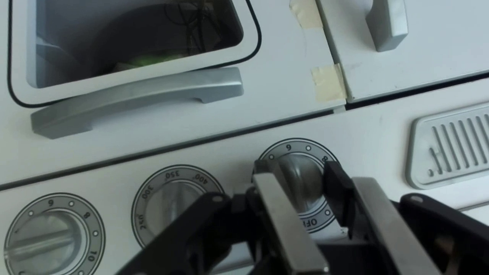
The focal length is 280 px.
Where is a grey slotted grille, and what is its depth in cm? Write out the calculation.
Pixel: (455, 145)
Edges: (441, 113), (456, 177)
Span in the image = √((456 − 441)² + (177 − 113)²) = 66 px
Actual span ≈ 4.0 cm
Distance from the camera = focal length × actual span / span in the image = 280 × 4.0 / 66 = 17.0 cm
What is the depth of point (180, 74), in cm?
15.7
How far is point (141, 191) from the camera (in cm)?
16.8
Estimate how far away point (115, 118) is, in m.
0.175
